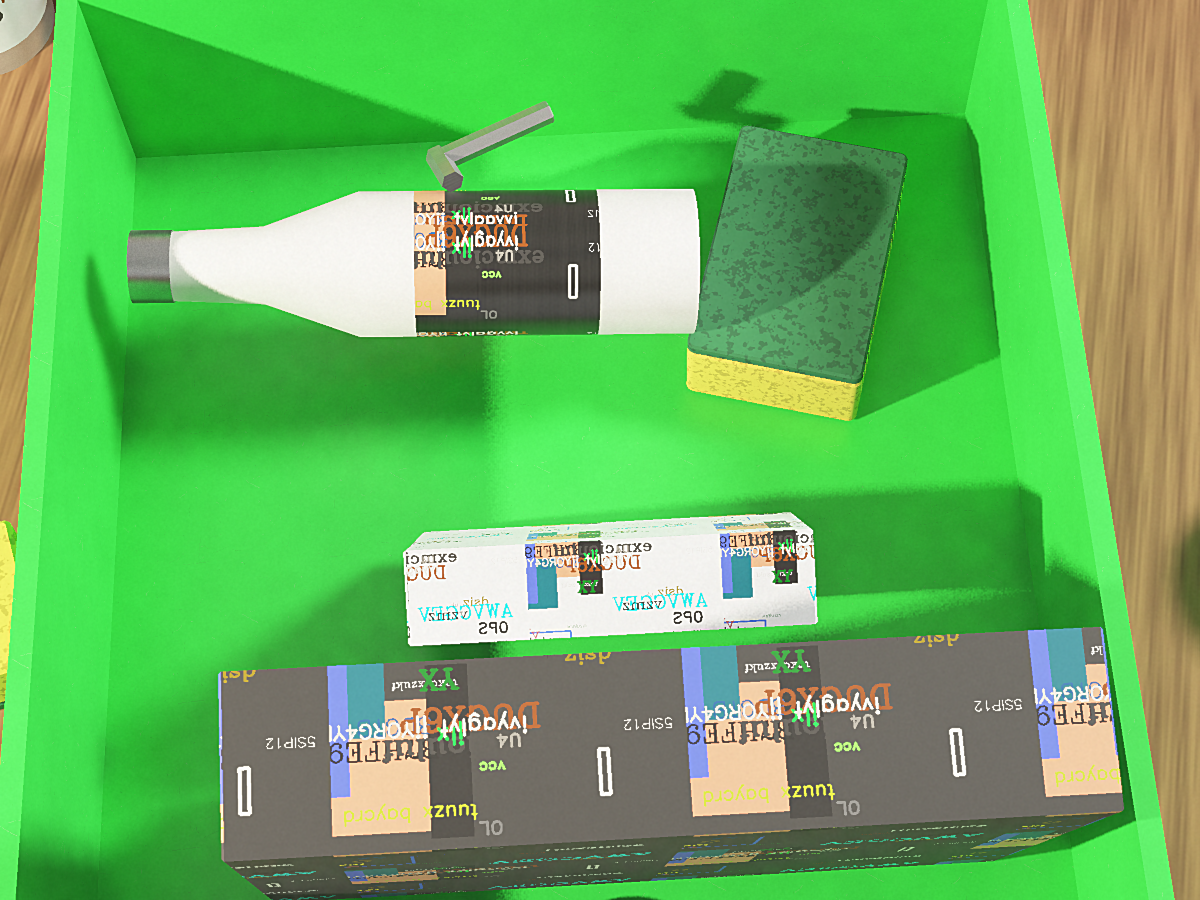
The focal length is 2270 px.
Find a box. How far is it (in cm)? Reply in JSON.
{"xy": [610, 579], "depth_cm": 85.0}
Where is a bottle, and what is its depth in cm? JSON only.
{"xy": [448, 263], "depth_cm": 91.0}
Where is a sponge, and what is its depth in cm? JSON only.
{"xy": [796, 273], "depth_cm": 96.4}
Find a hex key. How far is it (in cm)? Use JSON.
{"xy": [484, 143], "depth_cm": 93.9}
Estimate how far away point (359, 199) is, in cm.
92.2
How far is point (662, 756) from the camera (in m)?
0.709
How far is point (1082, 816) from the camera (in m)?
0.722
